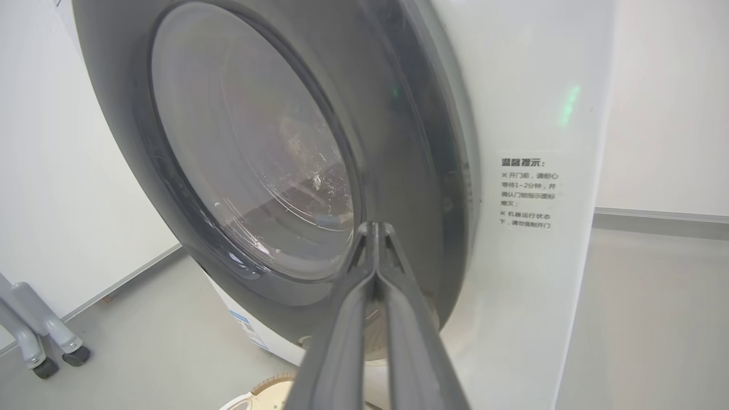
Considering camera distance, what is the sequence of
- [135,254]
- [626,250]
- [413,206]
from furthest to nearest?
1. [135,254]
2. [626,250]
3. [413,206]

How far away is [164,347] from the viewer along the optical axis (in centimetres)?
68.0

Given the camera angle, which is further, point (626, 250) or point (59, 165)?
point (59, 165)

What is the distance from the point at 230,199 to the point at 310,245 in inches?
4.83

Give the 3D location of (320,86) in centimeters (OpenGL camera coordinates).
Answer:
(-2.2, 6.3, -14.9)

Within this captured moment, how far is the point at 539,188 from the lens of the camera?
0.479 feet

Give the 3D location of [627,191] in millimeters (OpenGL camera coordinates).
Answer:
(592, 29, -607)

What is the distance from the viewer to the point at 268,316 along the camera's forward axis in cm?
34.0

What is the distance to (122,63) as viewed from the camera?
0.25m

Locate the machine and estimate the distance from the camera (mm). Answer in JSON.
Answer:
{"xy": [529, 85], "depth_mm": 126}

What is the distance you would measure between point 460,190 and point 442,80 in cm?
5.4

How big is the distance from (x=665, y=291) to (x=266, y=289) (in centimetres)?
74.1

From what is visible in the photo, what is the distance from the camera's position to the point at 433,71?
0.403 ft

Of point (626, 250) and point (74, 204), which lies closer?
point (626, 250)

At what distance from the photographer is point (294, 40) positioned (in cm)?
14.5

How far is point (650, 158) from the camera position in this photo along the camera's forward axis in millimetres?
553

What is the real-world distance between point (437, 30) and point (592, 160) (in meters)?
0.09

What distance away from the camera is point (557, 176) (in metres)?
0.14
